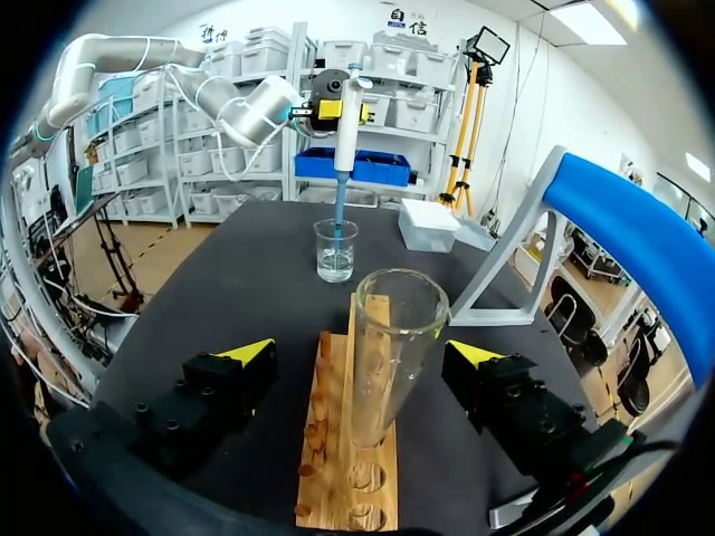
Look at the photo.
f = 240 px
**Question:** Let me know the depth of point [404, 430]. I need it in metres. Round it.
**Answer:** 0.19 metres

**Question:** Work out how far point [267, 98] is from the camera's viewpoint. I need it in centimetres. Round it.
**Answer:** 38 centimetres

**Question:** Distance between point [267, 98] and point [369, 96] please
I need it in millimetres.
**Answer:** 1171 millimetres

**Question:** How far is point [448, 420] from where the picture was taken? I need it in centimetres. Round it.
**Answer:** 19 centimetres

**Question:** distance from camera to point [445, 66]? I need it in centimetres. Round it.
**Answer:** 115 centimetres

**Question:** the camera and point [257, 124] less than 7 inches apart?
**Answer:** No

